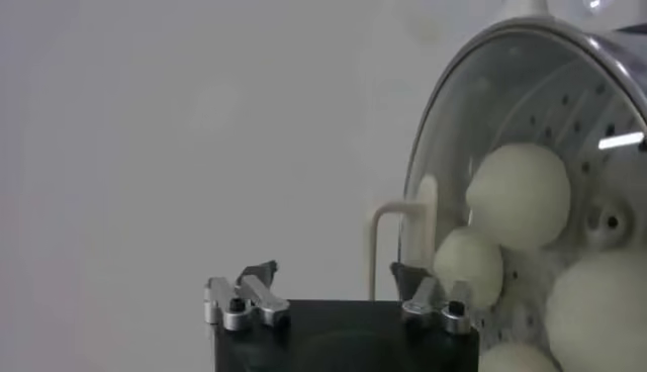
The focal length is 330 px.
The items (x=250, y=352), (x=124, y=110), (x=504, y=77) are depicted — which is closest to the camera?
(x=250, y=352)

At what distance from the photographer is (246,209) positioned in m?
0.536

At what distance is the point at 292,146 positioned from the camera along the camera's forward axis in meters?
0.540

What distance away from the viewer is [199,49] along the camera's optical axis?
0.530m

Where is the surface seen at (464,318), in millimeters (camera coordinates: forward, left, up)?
(147, -62, -58)

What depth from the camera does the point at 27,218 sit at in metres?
0.514

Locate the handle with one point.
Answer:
(429, 217)

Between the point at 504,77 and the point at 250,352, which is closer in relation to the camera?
the point at 250,352

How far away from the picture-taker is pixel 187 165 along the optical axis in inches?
20.85

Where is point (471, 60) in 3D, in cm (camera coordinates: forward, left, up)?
(22.8, -10.1, 8.8)

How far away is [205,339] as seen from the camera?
526 mm

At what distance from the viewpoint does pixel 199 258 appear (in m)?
0.530

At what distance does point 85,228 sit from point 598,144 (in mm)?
638

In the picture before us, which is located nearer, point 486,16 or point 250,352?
point 250,352

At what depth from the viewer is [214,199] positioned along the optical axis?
533 mm

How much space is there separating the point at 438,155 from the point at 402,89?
10.93 inches

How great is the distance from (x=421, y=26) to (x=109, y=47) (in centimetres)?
50.4

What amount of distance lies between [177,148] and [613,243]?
0.534m
